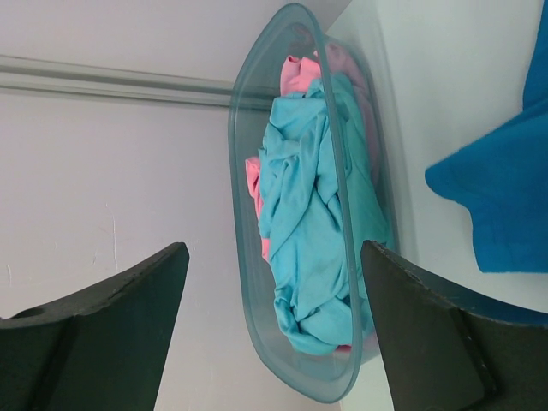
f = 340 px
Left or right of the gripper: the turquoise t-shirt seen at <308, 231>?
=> right
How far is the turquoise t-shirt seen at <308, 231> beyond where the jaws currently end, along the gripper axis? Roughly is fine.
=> 12 centimeters
